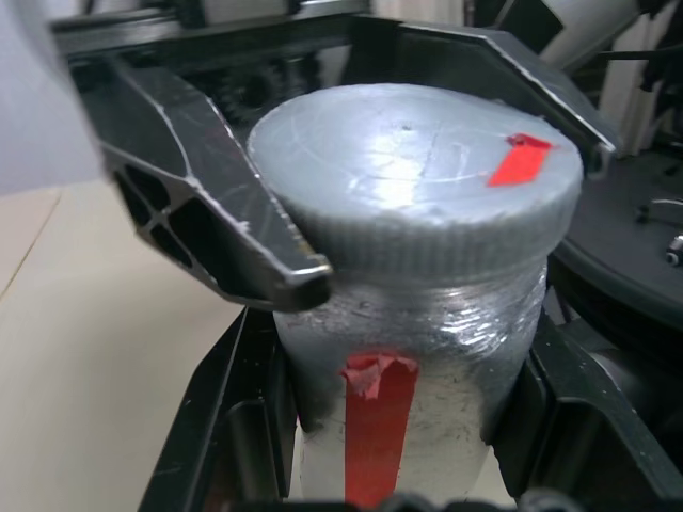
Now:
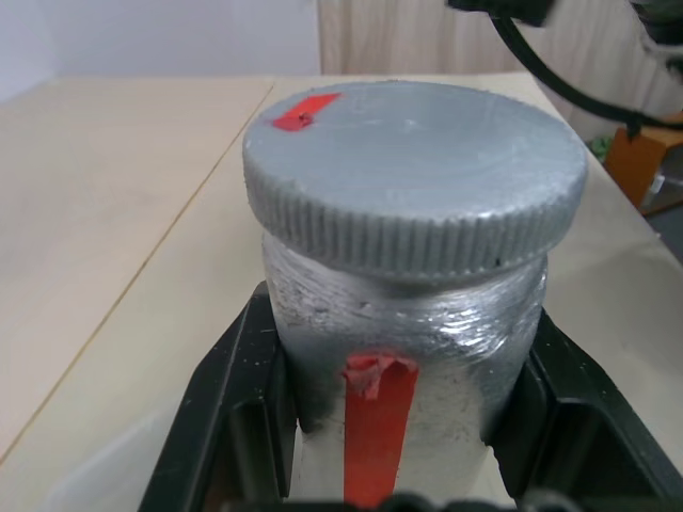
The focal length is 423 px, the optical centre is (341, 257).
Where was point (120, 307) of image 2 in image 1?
out of view
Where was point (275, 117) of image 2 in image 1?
moved
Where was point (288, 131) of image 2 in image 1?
moved
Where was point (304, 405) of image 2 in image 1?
on the gripper
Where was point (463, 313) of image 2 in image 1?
moved
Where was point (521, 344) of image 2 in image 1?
on the gripper
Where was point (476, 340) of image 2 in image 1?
on the gripper
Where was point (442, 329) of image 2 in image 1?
moved
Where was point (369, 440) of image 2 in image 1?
on the gripper
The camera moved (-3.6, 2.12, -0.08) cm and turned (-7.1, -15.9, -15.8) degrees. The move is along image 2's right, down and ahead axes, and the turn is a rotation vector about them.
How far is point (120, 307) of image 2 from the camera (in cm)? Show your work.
Match in image 1: out of view, so can't triangulate
Estimated depth: about 29.1 cm
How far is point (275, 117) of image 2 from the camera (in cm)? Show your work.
Match in image 1: it moved, so can't triangulate
Estimated depth: about 6.5 cm
